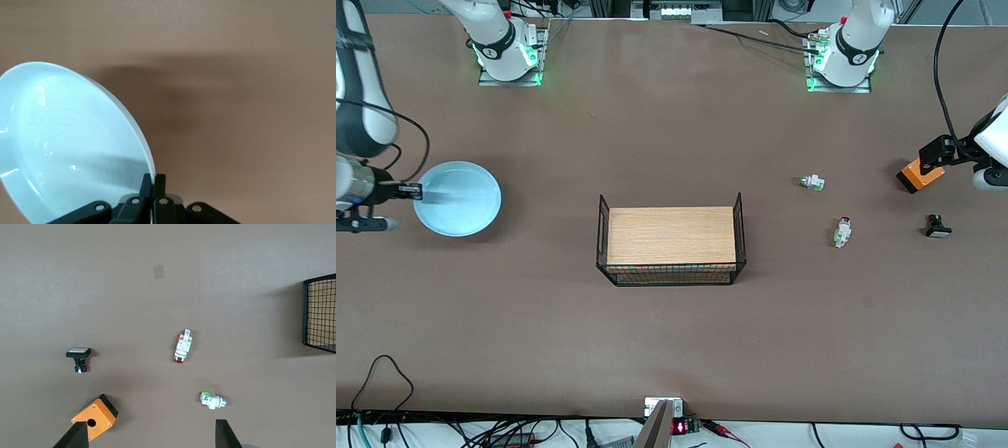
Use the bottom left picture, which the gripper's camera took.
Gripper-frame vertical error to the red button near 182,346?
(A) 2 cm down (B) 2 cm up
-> B
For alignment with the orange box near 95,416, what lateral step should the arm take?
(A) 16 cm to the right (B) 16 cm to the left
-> B
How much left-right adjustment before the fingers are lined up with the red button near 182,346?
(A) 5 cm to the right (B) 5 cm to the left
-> A
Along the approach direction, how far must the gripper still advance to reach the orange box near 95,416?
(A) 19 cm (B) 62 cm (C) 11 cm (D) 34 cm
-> D
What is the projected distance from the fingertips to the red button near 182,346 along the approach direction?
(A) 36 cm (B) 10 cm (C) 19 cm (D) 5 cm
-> A
